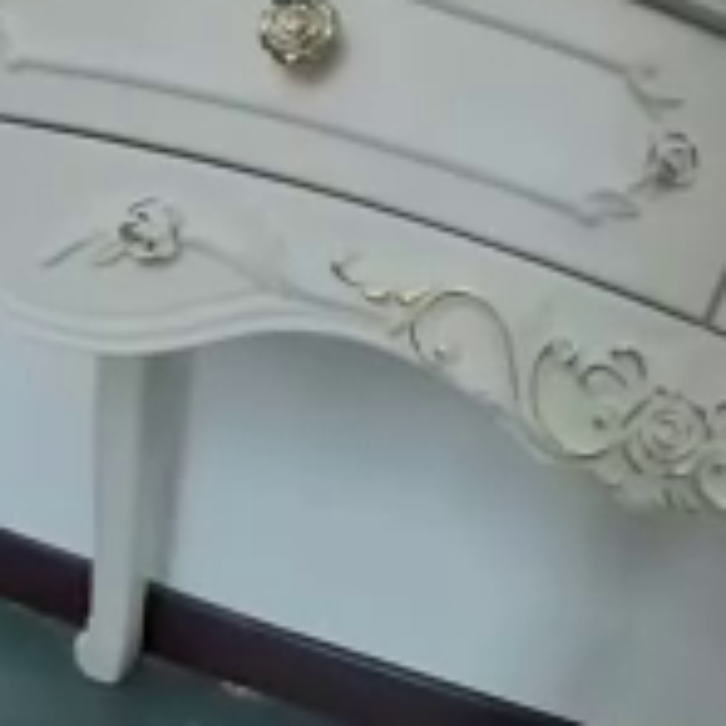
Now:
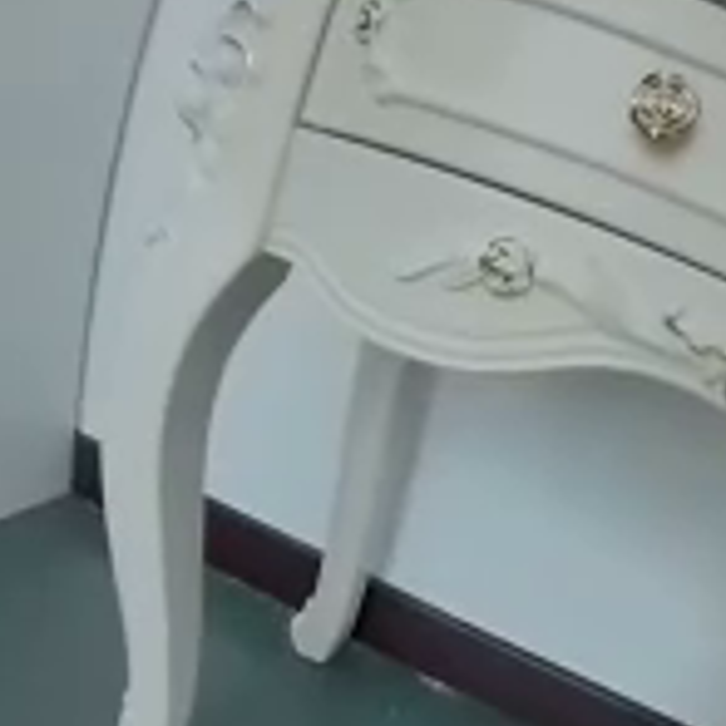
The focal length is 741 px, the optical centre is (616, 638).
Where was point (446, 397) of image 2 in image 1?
[202, 388]
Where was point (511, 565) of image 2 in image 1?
[298, 556]
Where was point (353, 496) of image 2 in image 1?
[114, 502]
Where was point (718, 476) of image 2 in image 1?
[501, 438]
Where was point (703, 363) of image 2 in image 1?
[384, 312]
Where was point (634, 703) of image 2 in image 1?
[449, 685]
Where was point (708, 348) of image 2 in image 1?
[386, 295]
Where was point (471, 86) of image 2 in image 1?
[103, 38]
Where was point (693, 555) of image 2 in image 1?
[486, 524]
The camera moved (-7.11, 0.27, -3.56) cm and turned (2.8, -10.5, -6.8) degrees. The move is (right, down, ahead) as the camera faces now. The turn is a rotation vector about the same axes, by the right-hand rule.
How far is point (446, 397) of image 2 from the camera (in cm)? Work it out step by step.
Same point in image 1: (202, 388)
Lens distortion: too large to triangulate
Depth by eye ≈ 85.6 cm
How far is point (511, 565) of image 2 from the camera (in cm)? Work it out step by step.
Same point in image 1: (298, 556)
Lens distortion: too large to triangulate
Depth by eye ≈ 92.9 cm
